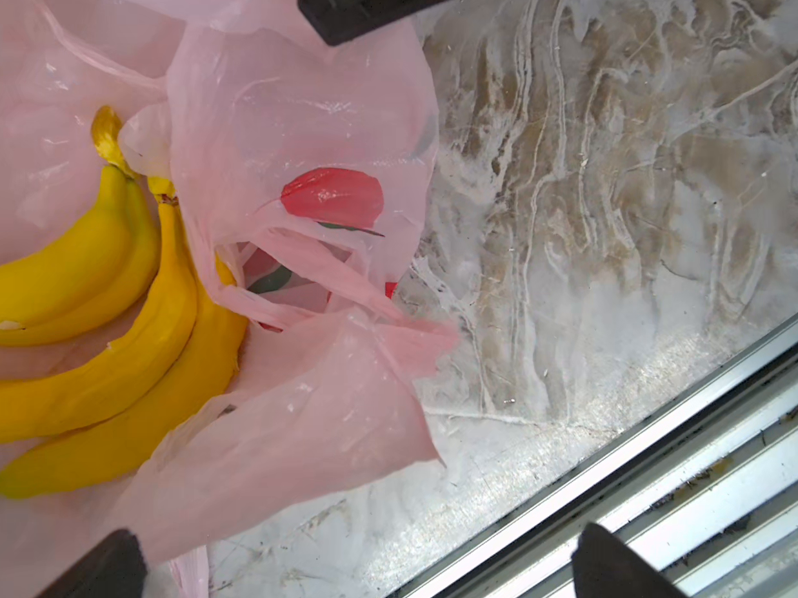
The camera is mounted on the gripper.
(1) How far does the TCP still need to travel forward to reach the level of the yellow banana seen at (26, 291)? Report lengths in cm. Leave out the unit.
Solution: 14.2
(2) Where does the yellow banana seen at (26, 291) sit, left or right, with respect to the gripper?
Solution: left
